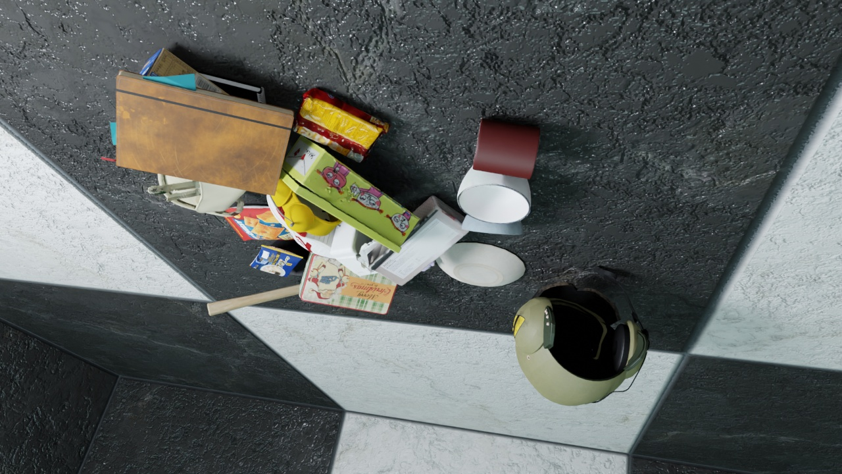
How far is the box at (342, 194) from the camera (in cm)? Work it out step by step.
Endpoints: (286, 155), (407, 238)
Physical span ≈ 24.2 cm
Span in pixels = √((407 - 286)² + (238 - 155)²) = 147 px
Focal length ≈ 600 px
Depth = focal length · physical span / span in pixels = 600 · 24.2 / 147 = 98.8 cm
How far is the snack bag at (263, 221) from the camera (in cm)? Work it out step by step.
Endpoints: (225, 217), (292, 238)
Physical span ≈ 14.6 cm
Span in pixels = √((292 - 225)² + (238 - 217)²) = 70 px
Depth = focal length · physical span / span in pixels = 600 · 14.6 / 70 = 125.1 cm
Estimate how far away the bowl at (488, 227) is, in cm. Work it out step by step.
Endpoints: (462, 222), (522, 230)
Physical span ≈ 10.5 cm
Span in pixels = √((522 - 462)² + (230 - 222)²) = 61 px
Depth = focal length · physical span / span in pixels = 600 · 10.5 / 61 = 103.3 cm
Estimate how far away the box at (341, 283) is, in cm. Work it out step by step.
Endpoints: (302, 276), (392, 299)
Physical span ≈ 20.2 cm
Span in pixels = √((392 - 302)² + (299 - 276)²) = 93 px
Depth = focal length · physical span / span in pixels = 600 · 20.2 / 93 = 130.3 cm
